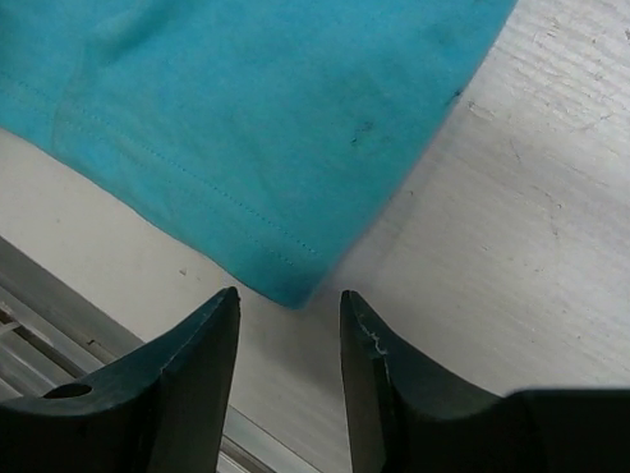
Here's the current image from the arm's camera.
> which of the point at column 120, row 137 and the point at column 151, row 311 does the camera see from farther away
the point at column 151, row 311
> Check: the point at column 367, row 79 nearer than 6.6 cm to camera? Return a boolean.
false
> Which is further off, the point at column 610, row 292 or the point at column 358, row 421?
the point at column 610, row 292
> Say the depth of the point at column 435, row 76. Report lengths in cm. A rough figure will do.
14 cm
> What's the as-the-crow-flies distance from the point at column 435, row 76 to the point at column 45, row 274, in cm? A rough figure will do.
17 cm
